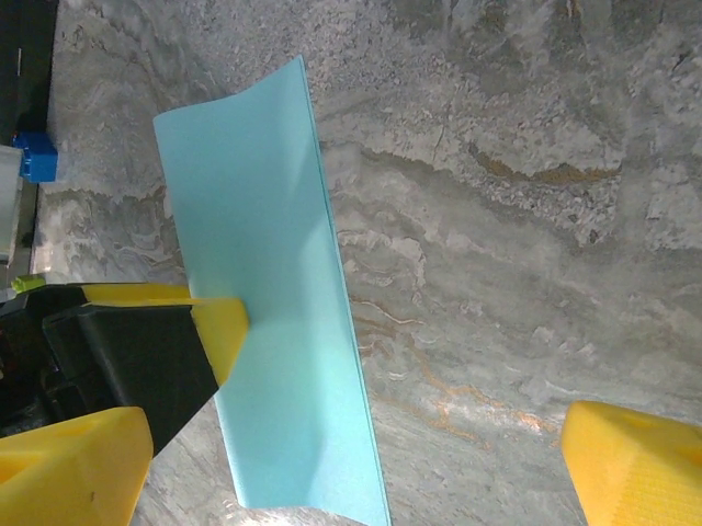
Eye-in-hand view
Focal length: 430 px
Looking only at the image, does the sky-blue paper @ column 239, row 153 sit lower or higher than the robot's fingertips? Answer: In the image, the sky-blue paper @ column 239, row 153 appears higher than the robot's fingertips.
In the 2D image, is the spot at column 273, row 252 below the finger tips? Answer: No.
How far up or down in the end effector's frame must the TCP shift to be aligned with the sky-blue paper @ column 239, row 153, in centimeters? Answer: You'd move 3.3 cm up.
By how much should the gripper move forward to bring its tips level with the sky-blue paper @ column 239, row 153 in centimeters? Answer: 13.4 cm ahead.
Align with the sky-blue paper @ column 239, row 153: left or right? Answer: Left.
